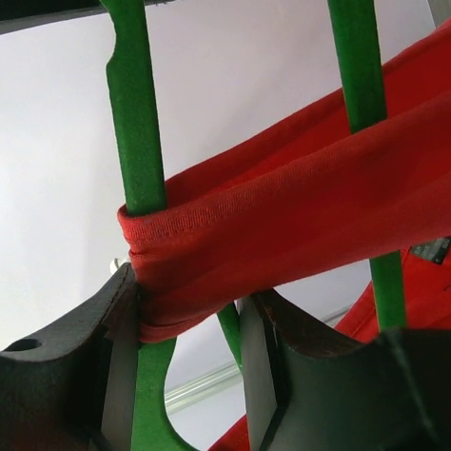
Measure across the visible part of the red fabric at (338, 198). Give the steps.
Physical size ≈ 5.1 cm
Edges: (290, 116), (372, 255)
Size in the image = sqrt((372 - 290)^2 + (255 - 116)^2) = 161 px
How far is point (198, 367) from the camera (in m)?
0.71
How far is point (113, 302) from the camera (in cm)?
9.9
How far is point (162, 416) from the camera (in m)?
0.14
